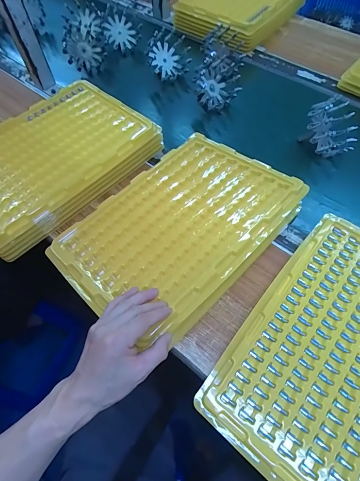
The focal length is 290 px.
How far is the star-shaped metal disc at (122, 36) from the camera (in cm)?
81.9
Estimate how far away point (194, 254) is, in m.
0.474
